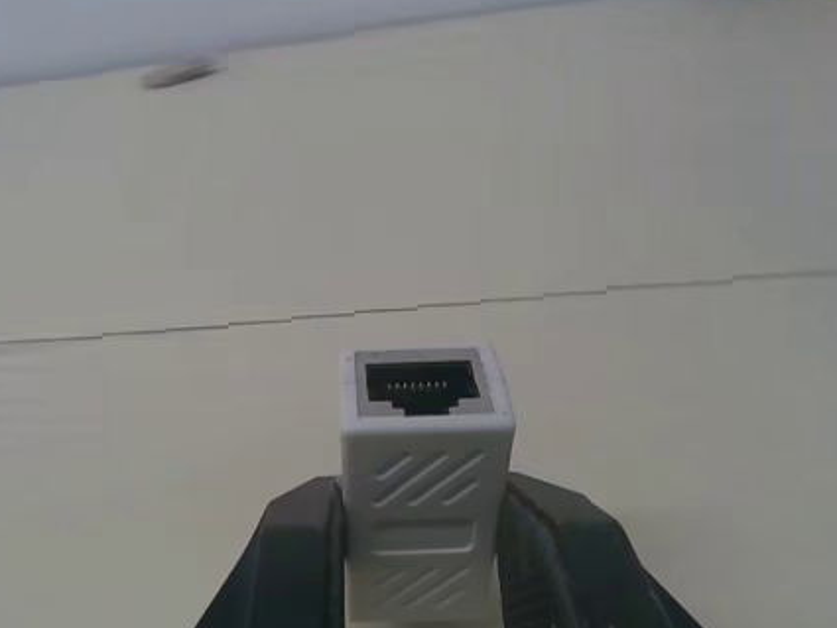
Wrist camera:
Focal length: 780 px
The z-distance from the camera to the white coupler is 4 in.
